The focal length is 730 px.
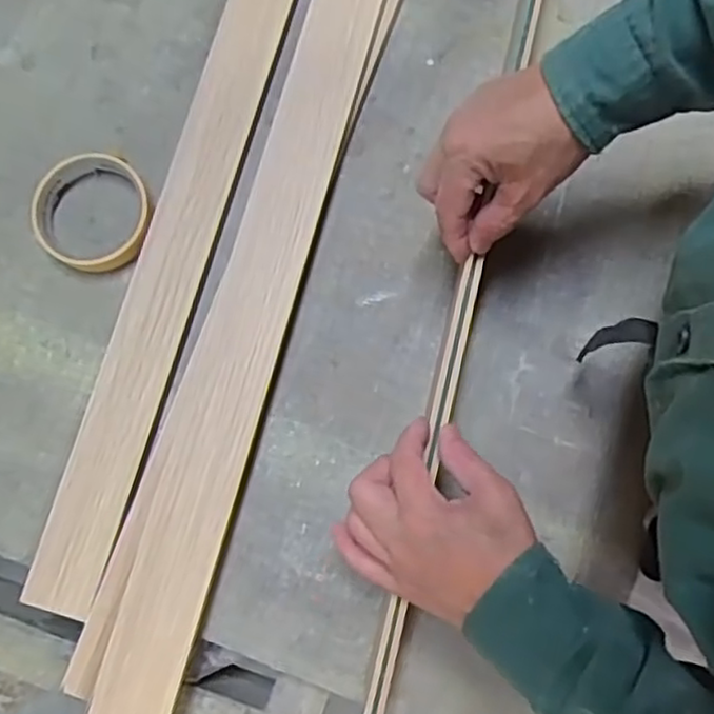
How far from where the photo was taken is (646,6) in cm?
37.8

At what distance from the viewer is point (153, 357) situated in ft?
1.795

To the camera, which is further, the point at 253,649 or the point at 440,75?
the point at 440,75

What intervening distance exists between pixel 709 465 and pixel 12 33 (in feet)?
1.950

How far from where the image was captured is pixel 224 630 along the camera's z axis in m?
0.523

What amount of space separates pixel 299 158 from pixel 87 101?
0.181m

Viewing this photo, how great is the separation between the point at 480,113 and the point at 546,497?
0.275 m

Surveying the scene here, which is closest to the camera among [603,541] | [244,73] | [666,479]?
[666,479]

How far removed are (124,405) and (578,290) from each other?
1.155 ft

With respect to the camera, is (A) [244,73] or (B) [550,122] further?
(A) [244,73]

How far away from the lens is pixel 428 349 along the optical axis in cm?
54.9

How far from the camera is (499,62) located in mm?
591

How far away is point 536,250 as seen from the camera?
561mm

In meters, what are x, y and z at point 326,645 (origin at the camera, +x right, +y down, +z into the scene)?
(-0.021, 0.205, 0.521)

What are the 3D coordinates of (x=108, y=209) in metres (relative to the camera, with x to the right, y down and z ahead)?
(-0.194, -0.115, 0.570)

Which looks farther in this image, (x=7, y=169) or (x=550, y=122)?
(x=7, y=169)

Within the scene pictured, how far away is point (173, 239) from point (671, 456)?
384 millimetres

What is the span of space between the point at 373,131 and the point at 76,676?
45.5cm

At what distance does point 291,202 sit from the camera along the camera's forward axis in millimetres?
551

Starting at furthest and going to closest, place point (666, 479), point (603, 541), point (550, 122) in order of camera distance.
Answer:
point (603, 541), point (550, 122), point (666, 479)

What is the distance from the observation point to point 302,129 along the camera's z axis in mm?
561

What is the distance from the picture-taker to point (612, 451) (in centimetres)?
53.7

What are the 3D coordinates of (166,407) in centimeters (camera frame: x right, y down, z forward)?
(-14.2, 3.7, 54.7)
